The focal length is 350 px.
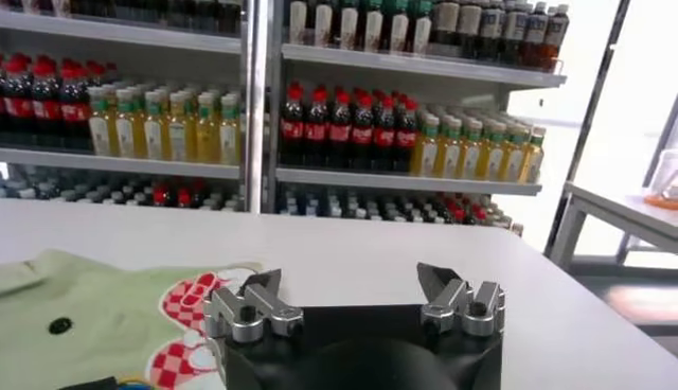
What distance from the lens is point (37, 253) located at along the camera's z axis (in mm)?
391

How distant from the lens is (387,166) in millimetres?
1127

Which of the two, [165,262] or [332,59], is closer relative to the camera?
[165,262]

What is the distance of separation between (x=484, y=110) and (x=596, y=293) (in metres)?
1.337

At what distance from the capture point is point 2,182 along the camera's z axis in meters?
1.147

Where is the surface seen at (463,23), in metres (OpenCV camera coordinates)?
(0.358, -0.523, 1.041)

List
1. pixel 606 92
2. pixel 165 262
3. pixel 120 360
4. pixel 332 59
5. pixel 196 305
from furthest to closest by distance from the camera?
pixel 606 92
pixel 332 59
pixel 165 262
pixel 196 305
pixel 120 360

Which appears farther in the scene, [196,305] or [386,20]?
[386,20]

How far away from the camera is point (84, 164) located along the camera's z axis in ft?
3.296

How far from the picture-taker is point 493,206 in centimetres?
133.6

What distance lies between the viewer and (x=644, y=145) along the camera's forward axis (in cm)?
188.7

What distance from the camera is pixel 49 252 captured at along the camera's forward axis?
0.390 meters

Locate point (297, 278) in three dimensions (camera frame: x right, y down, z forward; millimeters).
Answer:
(-53, 90, 404)

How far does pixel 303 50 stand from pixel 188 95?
381 millimetres

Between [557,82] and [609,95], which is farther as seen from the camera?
[609,95]

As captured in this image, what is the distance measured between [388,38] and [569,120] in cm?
117.5

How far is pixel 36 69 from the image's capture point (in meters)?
0.951

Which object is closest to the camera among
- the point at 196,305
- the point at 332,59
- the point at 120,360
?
the point at 120,360

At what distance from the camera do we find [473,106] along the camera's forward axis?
144.1cm

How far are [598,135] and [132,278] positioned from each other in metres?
2.178

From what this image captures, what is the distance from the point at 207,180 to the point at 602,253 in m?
2.304

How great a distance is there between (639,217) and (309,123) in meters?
0.864

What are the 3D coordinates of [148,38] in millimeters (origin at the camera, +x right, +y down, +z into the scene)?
(-524, -432, 938)
